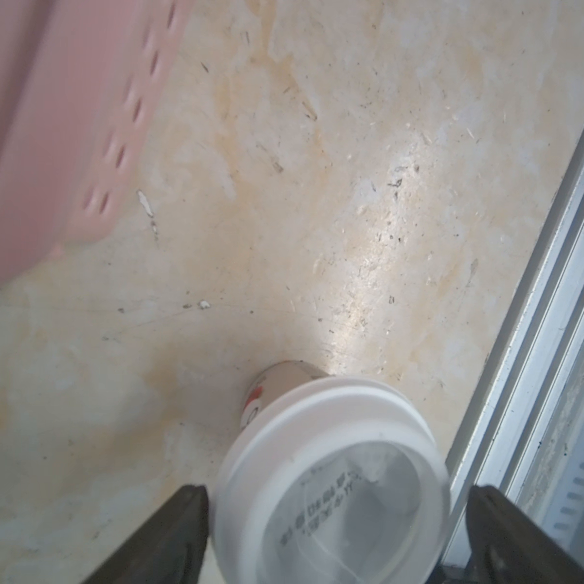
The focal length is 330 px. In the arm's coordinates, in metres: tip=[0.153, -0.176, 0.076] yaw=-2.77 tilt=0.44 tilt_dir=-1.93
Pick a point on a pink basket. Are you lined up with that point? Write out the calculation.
Pink basket: at (0, 63)
Spot straight below the gripper: (326, 490)
Error right in the picture ≈ -0.092 m
Error up in the picture ≈ 0.121 m
Picture right, in the arm's axes = (cos(yaw), sin(yaw)) = (cos(-2.77), sin(-2.77)) = (-0.932, -0.363)
Picture up, in the arm's axes = (-sin(yaw), cos(yaw)) = (0.363, -0.932)
Move = error right × picture right + error up × picture up = -0.092 × (-0.932, -0.363) + 0.121 × (0.363, -0.932) = (0.130, -0.079) m
New position = tip + move = (0.153, -0.176) + (0.130, -0.079) = (0.283, -0.255) m
Length of the move = √(0.130² + (-0.079)²) = 0.152 m
Lined up (within 0.02 m)? 0.152 ≥ 0.02, so no
